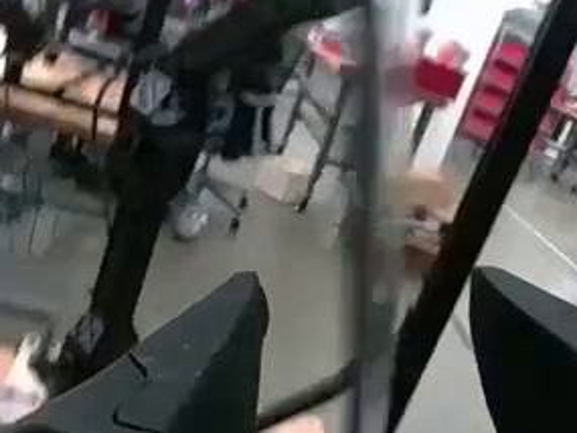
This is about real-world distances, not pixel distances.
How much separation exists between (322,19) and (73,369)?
507mm

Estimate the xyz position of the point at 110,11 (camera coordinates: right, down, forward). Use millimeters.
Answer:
(-837, -972, 3078)

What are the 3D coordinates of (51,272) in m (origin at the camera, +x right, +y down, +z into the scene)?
(-0.926, 0.215, 2.618)

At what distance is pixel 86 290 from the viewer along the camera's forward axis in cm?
258.5

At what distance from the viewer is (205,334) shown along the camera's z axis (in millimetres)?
79

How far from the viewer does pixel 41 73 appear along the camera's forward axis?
2168mm

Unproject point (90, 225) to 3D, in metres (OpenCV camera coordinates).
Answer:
(-0.910, 0.038, 3.060)

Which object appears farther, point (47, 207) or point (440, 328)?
point (47, 207)

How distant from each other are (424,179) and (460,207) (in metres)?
3.403

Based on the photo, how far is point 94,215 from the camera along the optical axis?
10.443 ft

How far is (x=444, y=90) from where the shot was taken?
3.999m

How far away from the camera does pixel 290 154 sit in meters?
4.121

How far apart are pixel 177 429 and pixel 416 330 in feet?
2.355

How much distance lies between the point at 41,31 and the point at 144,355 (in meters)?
2.224

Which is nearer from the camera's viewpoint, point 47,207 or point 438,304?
point 438,304

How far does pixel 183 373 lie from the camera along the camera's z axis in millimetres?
70

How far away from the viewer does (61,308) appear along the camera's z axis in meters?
2.419

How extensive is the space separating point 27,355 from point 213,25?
53.9 cm

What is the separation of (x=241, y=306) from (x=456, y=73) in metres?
4.103

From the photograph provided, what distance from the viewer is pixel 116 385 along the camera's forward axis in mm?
67
